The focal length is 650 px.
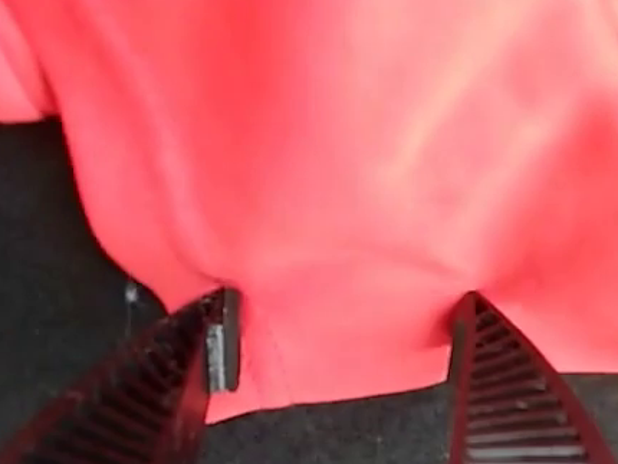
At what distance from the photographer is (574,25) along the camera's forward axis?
4.25 inches

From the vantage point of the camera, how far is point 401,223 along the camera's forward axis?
11.9 centimetres

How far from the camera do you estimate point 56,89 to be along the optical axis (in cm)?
10.8

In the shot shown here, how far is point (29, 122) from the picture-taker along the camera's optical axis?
0.111 metres

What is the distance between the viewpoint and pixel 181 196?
0.116m

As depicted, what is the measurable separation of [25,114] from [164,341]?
46 millimetres

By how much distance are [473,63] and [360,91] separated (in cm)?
2.0

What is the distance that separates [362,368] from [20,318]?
0.070 m

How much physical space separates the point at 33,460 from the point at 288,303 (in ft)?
0.181

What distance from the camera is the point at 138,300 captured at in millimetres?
128

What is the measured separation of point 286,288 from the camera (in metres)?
0.124

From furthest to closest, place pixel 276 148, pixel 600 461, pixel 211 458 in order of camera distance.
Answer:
pixel 211 458, pixel 276 148, pixel 600 461

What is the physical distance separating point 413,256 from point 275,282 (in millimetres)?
26

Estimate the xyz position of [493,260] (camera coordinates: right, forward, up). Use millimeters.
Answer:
(35, 126, -5)

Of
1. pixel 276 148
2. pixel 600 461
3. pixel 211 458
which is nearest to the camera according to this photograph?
pixel 600 461

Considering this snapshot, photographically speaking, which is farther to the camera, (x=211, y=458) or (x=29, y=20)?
(x=211, y=458)

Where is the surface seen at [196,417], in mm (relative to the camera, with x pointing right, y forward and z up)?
(-19, 108, -31)

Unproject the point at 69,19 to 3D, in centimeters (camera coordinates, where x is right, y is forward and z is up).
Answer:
(-3.9, 10.4, 3.5)

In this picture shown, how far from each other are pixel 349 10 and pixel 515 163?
41mm

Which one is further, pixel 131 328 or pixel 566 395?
pixel 131 328

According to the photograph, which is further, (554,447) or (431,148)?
(431,148)

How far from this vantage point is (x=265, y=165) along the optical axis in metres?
0.113

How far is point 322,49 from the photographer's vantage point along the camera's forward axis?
0.104m
